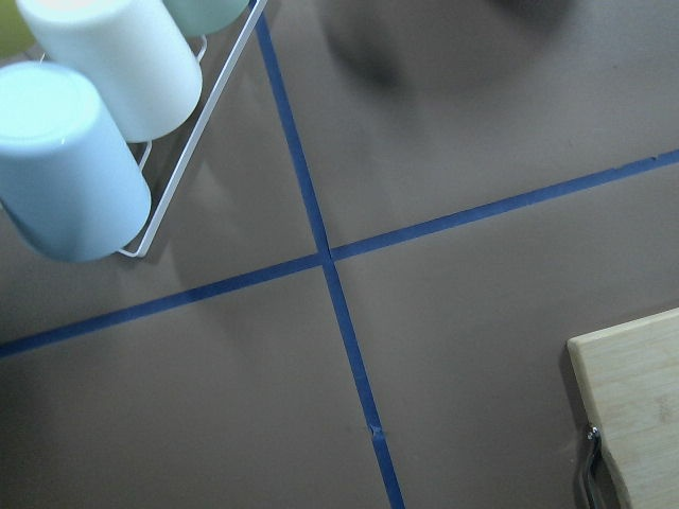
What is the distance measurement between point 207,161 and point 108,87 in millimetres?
126

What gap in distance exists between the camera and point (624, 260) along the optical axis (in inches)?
14.68

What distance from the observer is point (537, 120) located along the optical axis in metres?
0.38

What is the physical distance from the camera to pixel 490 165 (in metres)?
0.38

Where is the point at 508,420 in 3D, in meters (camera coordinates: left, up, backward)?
(-0.124, -0.120, -0.363)

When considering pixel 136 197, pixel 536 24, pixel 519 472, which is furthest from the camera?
pixel 536 24

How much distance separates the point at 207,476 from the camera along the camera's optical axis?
357mm

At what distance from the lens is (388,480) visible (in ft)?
1.18

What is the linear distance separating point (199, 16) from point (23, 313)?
24.9 cm

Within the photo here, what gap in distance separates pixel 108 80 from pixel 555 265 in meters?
0.32

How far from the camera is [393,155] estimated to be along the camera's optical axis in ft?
1.24

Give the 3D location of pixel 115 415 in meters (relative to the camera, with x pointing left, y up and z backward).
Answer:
(0.164, -0.115, -0.359)

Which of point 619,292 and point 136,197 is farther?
point 619,292

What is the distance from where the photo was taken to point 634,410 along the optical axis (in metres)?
0.35

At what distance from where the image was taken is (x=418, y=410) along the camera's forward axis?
14.29 inches

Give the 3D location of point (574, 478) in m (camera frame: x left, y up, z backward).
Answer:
(-0.172, -0.162, -0.360)

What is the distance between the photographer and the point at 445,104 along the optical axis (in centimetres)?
38.0

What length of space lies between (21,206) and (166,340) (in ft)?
0.51

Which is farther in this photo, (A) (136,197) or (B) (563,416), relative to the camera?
(B) (563,416)

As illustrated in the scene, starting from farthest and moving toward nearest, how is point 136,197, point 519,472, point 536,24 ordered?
1. point 536,24
2. point 519,472
3. point 136,197

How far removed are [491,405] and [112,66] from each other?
0.33m

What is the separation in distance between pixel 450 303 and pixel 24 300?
0.32m
